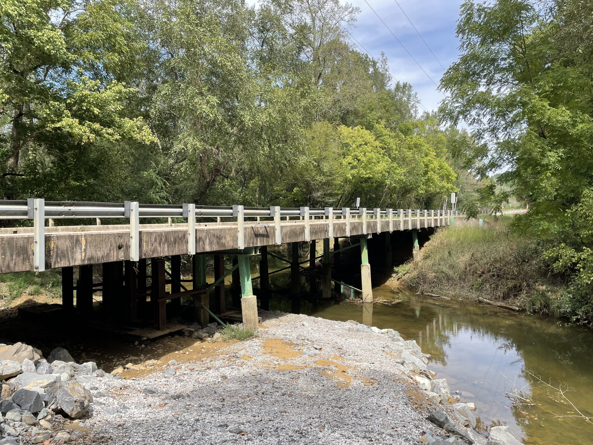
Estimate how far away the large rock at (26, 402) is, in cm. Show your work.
Endpoints: (12, 397), (44, 404)
Real size ≈ 38.7 cm
Size in pixels = √((44 - 12)² + (404 - 397)²) = 33 px
Focal length ≈ 380 px
Depth = focal length × real size / size in pixels = 380 × 38.7 / 33 = 445.6 cm
